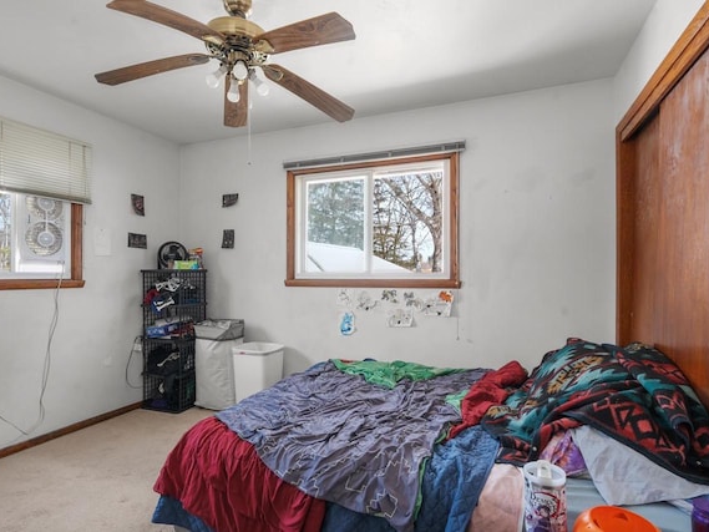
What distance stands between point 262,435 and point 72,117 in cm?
288

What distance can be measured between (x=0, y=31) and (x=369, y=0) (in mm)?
1934

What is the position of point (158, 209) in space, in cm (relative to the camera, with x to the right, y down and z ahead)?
(-182, -52, 387)

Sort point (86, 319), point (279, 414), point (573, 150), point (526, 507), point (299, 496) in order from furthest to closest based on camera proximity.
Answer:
point (86, 319) > point (573, 150) > point (279, 414) > point (299, 496) > point (526, 507)

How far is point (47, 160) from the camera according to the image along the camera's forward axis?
9.74 ft

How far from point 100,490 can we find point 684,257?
3.07 meters

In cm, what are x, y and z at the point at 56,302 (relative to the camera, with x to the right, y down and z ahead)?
(-216, 26, 303)

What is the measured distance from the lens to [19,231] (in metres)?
2.88

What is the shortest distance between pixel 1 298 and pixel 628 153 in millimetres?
4045

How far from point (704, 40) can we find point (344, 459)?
6.41 feet

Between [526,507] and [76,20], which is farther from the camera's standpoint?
[76,20]

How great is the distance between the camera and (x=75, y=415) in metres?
3.17

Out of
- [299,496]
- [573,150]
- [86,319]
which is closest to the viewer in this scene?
[299,496]

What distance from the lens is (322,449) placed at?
5.34 feet

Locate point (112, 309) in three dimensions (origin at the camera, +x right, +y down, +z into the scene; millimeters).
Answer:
(-2003, 362, 3453)

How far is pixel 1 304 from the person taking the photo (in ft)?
8.91

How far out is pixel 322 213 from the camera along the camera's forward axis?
3630mm

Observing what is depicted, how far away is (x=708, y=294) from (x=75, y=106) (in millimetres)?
3979

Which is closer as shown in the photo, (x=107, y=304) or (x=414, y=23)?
(x=414, y=23)

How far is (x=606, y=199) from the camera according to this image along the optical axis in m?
2.61

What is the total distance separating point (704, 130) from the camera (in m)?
1.43

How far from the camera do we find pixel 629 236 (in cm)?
238

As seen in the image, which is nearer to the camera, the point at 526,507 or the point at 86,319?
the point at 526,507
